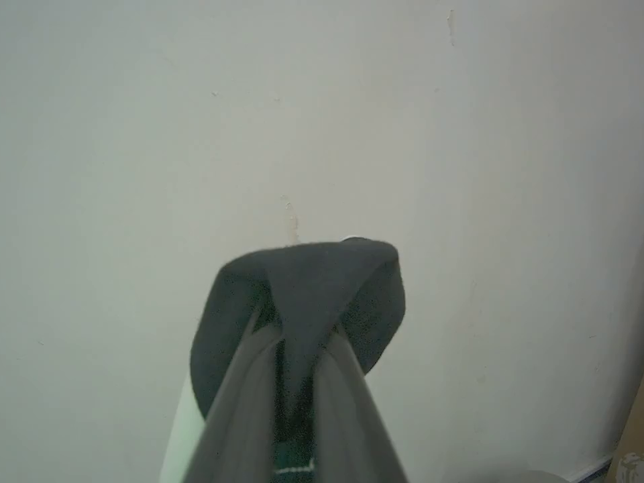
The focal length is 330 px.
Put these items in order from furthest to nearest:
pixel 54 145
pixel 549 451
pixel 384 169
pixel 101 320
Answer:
pixel 549 451 > pixel 384 169 > pixel 101 320 > pixel 54 145

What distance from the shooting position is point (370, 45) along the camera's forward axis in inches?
18.12

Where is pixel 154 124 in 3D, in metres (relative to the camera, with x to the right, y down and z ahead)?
(-0.198, -0.138, 0.377)

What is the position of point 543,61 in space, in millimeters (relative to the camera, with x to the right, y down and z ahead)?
(401, -326, 596)

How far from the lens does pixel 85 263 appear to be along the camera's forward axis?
37.7cm

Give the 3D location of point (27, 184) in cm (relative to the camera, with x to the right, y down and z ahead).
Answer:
(-32.3, -6.2, 33.7)

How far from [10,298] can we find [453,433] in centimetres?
77.5

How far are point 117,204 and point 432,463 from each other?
0.745 m

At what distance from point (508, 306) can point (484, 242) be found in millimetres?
148

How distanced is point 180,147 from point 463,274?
504 millimetres

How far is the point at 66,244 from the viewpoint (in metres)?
0.365

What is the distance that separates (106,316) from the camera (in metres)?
0.401

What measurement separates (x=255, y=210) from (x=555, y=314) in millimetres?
668

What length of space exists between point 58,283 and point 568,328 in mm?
955

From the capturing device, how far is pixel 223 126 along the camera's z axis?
40.7 cm

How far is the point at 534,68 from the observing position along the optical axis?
59.0 centimetres

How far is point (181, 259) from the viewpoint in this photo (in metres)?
0.418

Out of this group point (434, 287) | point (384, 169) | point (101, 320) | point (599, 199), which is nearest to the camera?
point (101, 320)

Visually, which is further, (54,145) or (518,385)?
(518,385)

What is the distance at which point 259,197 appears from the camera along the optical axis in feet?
1.428

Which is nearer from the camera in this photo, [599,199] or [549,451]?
[599,199]

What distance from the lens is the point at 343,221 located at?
0.491m

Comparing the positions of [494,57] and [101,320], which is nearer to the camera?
[101,320]
